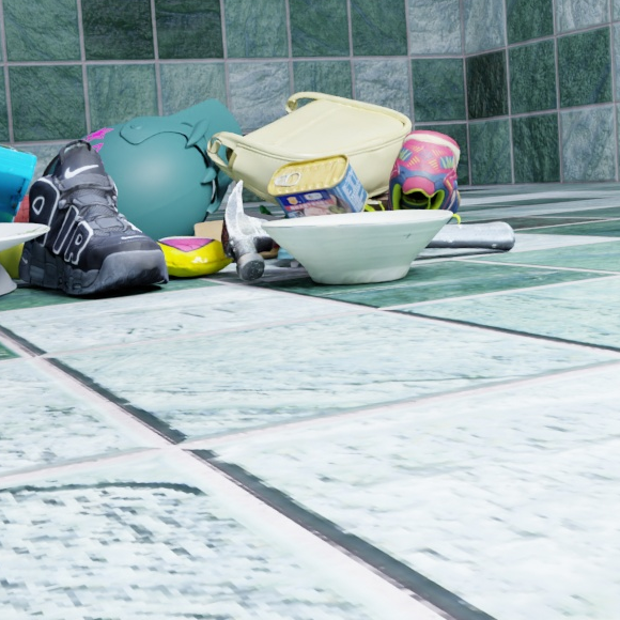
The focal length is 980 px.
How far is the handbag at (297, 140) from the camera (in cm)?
123.6
